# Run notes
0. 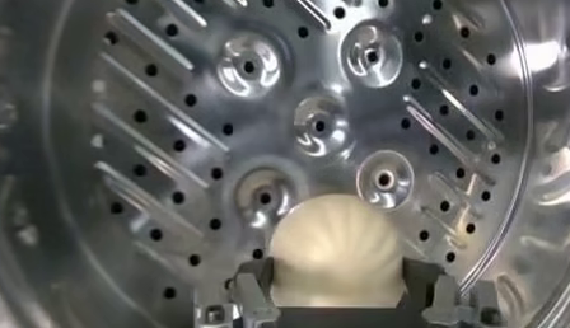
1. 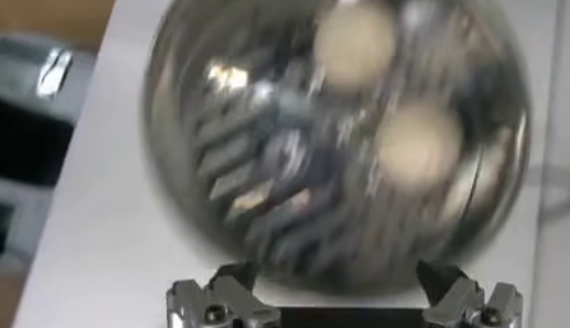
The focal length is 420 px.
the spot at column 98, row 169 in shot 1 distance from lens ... 50.6 centimeters
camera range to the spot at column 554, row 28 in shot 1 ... 55.9 centimeters
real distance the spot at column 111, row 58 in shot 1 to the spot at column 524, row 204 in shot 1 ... 55.3 centimeters
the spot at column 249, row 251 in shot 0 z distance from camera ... 24.8 centimeters
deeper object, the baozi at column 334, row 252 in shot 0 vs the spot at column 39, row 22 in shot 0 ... The baozi at column 334, row 252 in shot 0
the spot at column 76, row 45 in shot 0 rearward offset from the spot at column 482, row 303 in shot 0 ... 5.6 centimeters
